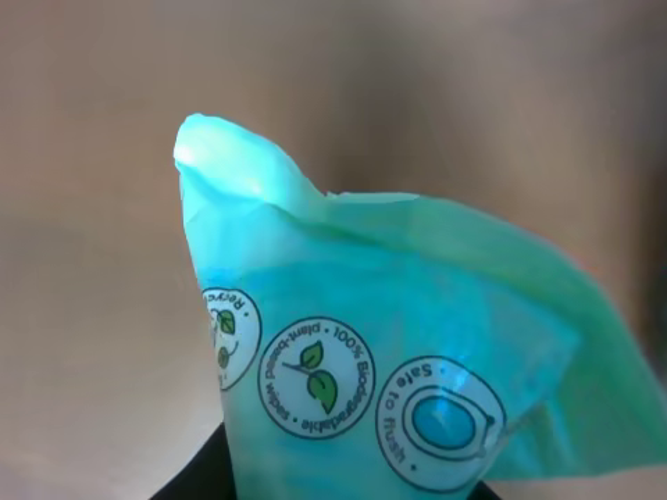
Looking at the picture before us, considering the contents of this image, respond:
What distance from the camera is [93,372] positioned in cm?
33.5

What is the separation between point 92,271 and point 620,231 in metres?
0.423

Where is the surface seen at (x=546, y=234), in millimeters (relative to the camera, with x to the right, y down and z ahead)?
(172, -13, 362)

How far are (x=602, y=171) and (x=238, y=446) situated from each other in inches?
15.79

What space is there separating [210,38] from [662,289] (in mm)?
431

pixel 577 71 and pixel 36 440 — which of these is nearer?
pixel 36 440

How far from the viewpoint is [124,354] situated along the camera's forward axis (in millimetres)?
338

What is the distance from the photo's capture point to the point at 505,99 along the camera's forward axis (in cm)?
38.9

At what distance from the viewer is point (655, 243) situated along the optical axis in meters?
0.361

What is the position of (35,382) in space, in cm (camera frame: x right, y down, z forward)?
(-22.2, 9.9, 33.3)

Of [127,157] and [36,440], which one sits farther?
[127,157]

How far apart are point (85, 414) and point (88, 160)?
0.660 ft

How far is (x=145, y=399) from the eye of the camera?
0.331 metres

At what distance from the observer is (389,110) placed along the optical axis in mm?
386

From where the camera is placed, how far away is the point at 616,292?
1.151 feet

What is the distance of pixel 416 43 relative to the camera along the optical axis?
0.401 metres

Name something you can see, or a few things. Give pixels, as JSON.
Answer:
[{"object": "teal-green soft plastic packet", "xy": [373, 347]}]
